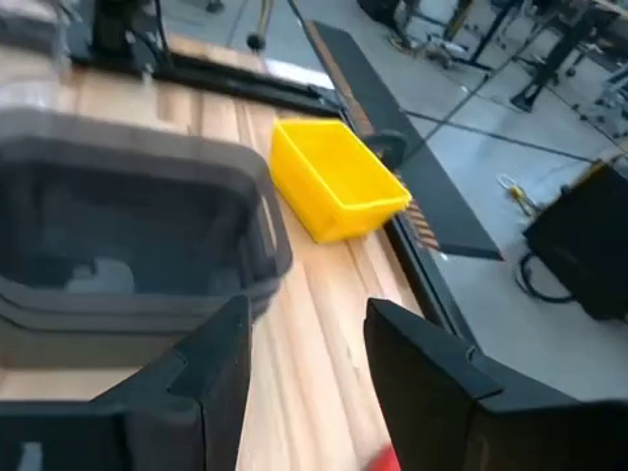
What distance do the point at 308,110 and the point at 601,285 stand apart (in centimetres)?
204.1

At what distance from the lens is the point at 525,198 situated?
2880 millimetres

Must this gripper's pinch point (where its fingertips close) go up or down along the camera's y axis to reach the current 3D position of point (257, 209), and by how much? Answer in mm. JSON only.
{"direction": "up", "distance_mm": 40}

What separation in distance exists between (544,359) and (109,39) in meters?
1.949

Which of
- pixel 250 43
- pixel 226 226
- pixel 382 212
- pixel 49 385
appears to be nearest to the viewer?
pixel 49 385

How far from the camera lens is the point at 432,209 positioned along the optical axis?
7.744 ft

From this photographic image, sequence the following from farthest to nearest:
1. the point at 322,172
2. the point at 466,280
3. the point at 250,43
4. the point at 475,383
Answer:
1. the point at 466,280
2. the point at 250,43
3. the point at 322,172
4. the point at 475,383

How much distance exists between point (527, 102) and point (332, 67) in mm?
2223

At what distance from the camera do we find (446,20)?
477.5cm

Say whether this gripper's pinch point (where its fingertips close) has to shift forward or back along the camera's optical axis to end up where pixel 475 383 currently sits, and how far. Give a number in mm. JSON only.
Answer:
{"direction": "back", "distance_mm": 44}

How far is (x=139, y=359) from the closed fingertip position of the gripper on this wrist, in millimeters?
236

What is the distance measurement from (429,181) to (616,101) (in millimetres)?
3542

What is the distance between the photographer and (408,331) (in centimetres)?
8.5

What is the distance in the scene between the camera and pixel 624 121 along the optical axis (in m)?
4.776

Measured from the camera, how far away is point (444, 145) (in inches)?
119.93

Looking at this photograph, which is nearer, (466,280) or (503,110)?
(466,280)

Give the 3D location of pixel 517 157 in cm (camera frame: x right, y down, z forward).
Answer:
(156.5, -60.4, 343.9)

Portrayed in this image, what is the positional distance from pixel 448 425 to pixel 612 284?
246.5cm

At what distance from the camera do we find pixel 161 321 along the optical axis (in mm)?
260

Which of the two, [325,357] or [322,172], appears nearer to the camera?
[325,357]

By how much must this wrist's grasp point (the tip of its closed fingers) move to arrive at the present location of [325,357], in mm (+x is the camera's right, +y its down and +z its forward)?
(9, 91, 274)

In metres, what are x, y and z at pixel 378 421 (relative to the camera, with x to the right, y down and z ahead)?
(0.054, 0.157, 0.360)

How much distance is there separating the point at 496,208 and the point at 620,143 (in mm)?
2762

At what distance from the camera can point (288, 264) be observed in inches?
10.67

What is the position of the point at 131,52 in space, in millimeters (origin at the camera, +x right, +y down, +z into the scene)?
(-258, -258, 575)

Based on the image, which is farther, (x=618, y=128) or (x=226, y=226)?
(x=618, y=128)

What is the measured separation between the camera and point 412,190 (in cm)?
243.0
